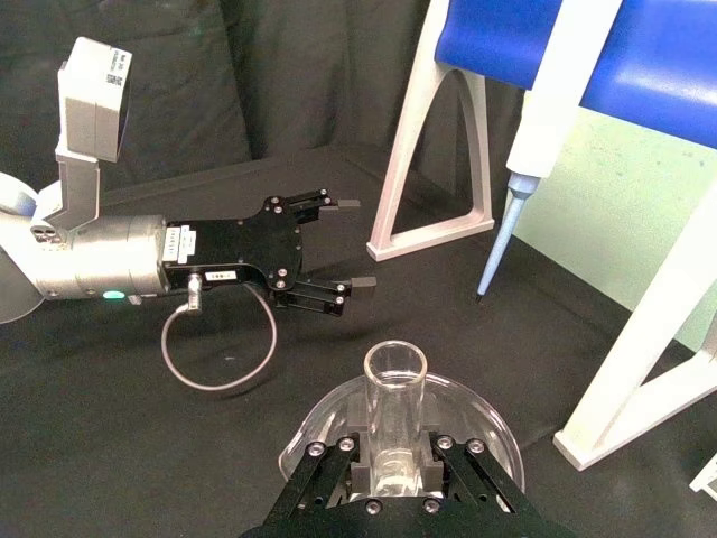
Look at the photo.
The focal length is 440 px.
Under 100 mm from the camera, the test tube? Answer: No.
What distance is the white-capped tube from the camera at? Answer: This image doesn't seem to have a white-capped tube in it.
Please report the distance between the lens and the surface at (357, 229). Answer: The surface at (357, 229) appears at a camera distance of 555 mm.
